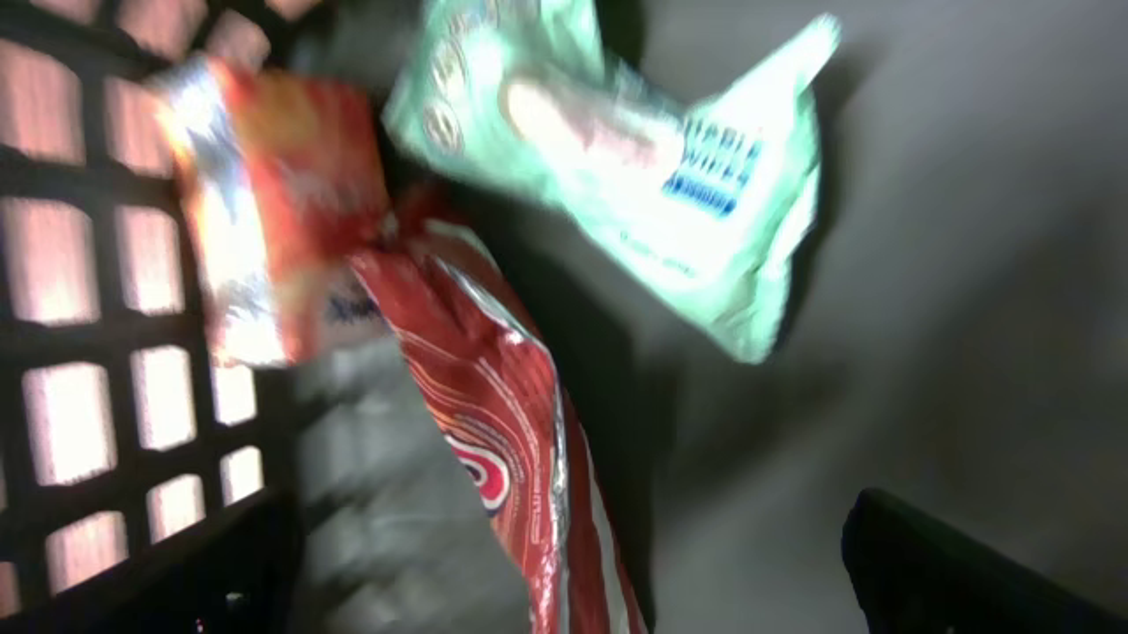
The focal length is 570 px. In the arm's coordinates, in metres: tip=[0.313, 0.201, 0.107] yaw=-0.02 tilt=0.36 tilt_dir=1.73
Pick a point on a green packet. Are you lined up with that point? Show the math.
Green packet: at (637, 159)
Going straight down, the gripper lands at: (581, 419)
Offset right in the image ≈ 0.014 m
Offset up in the image ≈ 0.067 m
Image right, in the arm's axes = (cos(yaw), sin(yaw)) = (cos(-0.02), sin(-0.02)) = (1.000, -0.020)
Image up, in the arm's axes = (-sin(yaw), cos(yaw)) = (0.020, 1.000)
Move = offset right * image right + offset up * image up = 0.014 * (1.000, -0.020) + 0.067 * (0.020, 1.000) = (0.015, 0.067) m
Target = tip + move = (0.313, 0.201) + (0.015, 0.067) = (0.328, 0.268) m
Distance to move = sqrt(0.015^2 + 0.067^2) = 0.069 m
Lined up (within 0.02 m)? 0.069 >= 0.02, so no
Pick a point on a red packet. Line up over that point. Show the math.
Red packet: at (494, 423)
Going straight down, the gripper lands at: (581, 419)
Offset right in the image ≈ -0.024 m
Offset up in the image ≈ -0.001 m
Image right, in the arm's axes = (cos(yaw), sin(yaw)) = (cos(-0.02), sin(-0.02)) = (1.000, -0.020)
Image up, in the arm's axes = (-sin(yaw), cos(yaw)) = (0.020, 1.000)
Move = offset right * image right + offset up * image up = -0.024 * (1.000, -0.020) + (-0.001) * (0.020, 1.000) = (-0.024, -0.001) m
Target = tip + move = (0.313, 0.201) + (-0.024, -0.001) = (0.289, 0.200) m
Distance to move = sqrt((-0.024)^2 + (-0.001)^2) = 0.024 m
Already lined up (within 0.02 m)? 0.024 >= 0.02, so no
